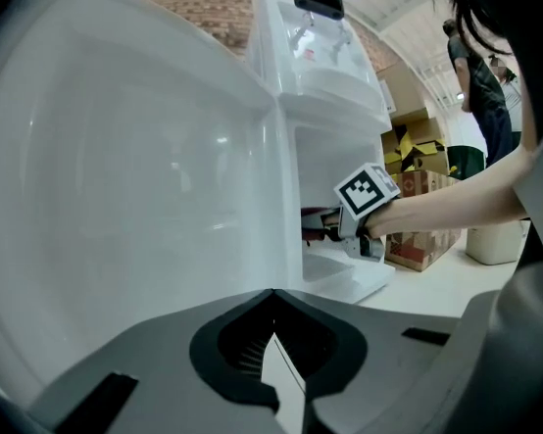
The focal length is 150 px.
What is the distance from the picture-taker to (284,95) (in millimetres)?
177

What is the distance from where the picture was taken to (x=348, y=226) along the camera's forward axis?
0.218 meters

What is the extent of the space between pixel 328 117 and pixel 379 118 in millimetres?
136

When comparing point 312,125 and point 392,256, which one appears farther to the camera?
point 392,256

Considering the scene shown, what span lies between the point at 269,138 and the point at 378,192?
16.8 centimetres

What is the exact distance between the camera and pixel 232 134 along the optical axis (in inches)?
6.25

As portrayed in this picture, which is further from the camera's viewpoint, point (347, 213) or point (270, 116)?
point (347, 213)

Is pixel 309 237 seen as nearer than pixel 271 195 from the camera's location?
No

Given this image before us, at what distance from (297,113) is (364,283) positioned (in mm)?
370

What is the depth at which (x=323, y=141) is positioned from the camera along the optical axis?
299 millimetres

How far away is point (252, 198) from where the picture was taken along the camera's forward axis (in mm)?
183

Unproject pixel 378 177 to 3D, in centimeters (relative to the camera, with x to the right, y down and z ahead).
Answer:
(15.1, -5.6, 17.8)

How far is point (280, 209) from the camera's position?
0.192 meters

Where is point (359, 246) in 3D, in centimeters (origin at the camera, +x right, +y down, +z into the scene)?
(14.8, 5.0, 22.5)

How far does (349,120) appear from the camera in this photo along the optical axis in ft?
0.796

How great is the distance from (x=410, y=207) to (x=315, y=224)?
166mm

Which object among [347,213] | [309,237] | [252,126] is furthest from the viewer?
[309,237]

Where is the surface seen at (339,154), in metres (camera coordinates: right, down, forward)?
(0.193, -0.179, 0.378)

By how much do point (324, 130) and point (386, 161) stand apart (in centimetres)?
48.9

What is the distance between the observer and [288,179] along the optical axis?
0.653ft

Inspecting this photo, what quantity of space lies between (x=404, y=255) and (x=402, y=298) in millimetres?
199

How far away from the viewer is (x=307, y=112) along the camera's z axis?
0.215 m

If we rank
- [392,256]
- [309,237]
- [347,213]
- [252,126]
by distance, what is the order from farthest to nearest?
[392,256] > [309,237] > [347,213] > [252,126]
